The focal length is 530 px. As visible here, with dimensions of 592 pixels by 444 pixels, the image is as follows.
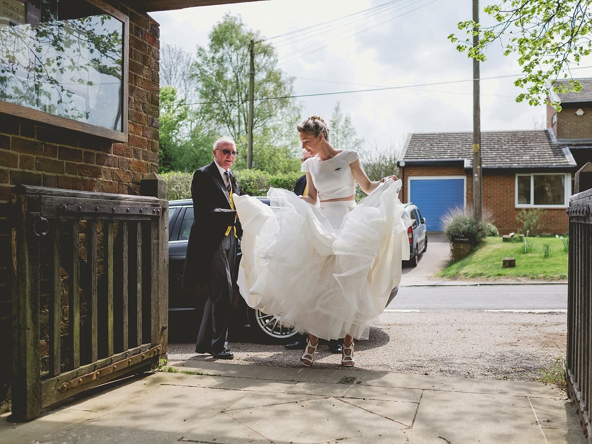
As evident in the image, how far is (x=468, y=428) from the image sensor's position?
3172 millimetres

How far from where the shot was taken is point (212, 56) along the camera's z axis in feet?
135

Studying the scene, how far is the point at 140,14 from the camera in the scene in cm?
469

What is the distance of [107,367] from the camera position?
387cm

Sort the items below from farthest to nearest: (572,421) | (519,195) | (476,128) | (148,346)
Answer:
(519,195) > (476,128) > (148,346) > (572,421)

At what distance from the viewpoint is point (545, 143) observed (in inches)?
1024

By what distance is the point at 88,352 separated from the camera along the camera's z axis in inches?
148

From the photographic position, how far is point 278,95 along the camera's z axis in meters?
40.6

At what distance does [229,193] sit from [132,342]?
6.16 ft

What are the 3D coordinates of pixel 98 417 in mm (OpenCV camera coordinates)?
(-1285, 1273, 3437)

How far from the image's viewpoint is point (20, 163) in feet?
11.4

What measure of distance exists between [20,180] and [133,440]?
5.94ft

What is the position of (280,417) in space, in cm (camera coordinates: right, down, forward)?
(-10, 126, 340)

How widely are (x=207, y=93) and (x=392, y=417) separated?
3990 cm

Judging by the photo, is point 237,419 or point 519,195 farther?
point 519,195

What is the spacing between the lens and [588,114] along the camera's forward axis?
26307mm

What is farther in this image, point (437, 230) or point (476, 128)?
point (437, 230)

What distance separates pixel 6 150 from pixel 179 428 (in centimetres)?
205

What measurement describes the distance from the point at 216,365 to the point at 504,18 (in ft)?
16.5

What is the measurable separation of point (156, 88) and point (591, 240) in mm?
3815

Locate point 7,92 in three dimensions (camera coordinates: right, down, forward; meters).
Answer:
(-1.80, -0.81, 3.30)

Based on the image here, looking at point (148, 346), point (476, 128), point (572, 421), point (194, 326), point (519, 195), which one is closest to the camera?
point (572, 421)

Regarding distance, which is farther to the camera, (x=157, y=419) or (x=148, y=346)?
(x=148, y=346)
